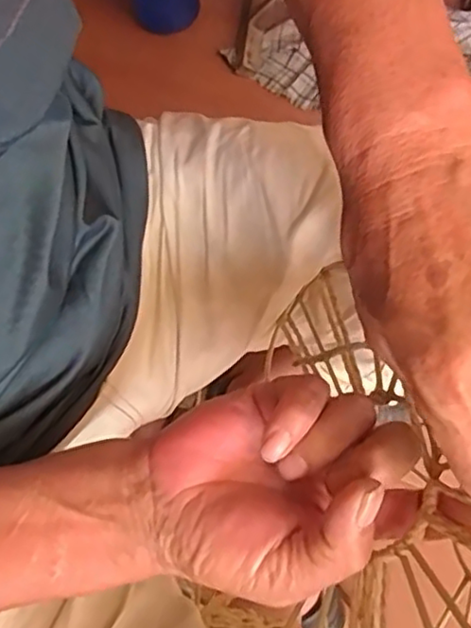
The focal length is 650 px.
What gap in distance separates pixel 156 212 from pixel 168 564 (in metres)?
0.230

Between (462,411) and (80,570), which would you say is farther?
(80,570)

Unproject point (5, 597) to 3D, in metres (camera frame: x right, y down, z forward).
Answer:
(-0.105, 0.130, 0.320)

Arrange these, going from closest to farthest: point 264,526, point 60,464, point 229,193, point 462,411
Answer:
point 462,411
point 264,526
point 60,464
point 229,193

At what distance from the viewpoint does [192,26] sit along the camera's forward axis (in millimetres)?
986

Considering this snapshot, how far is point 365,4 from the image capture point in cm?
24.9

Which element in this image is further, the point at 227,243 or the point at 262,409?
the point at 227,243

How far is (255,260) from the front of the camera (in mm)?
436

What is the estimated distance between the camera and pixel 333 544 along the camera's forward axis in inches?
11.04

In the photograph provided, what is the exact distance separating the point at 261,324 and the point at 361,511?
20.0 centimetres

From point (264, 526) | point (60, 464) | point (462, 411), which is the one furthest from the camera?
point (60, 464)

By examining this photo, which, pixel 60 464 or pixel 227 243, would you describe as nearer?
pixel 60 464

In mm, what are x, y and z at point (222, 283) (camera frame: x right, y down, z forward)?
(-8, -22, 451)

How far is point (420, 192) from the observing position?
23.7 cm

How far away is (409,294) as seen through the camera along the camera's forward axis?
0.231 m

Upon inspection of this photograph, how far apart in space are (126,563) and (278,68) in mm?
832

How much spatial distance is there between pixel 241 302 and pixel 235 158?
0.329 feet

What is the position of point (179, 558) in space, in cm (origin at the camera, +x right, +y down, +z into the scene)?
(-2.5, 11.1, 30.9)

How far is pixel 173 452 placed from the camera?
32.2cm

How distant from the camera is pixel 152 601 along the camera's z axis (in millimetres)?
397

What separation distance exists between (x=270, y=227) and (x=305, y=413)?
0.163 meters

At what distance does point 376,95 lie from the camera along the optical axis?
245 mm

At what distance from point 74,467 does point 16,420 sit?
0.203 feet
